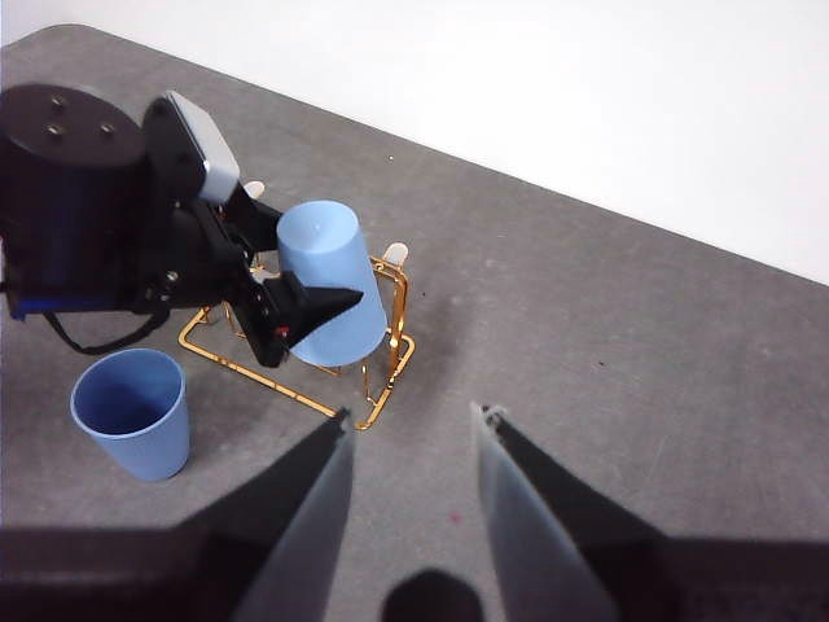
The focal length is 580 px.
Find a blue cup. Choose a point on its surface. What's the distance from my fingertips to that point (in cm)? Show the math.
Where the fingertips would meet: at (429, 449), depth ≈ 12.3 cm
Blue cup: at (127, 404), depth ≈ 51.8 cm
Forward = object depth - fingertip depth = 51.8 - 12.3 = 39.5 cm
Right of the fingertips ≈ -26.3 cm
Down from the fingertips ≈ 5.5 cm
Total distance = √(forward² + right² + down²) = √(39.5² + (-26.3)² + 5.5²) = 47.8 cm
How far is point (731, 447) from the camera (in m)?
0.628
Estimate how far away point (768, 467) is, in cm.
61.9
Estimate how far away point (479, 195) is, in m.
0.847
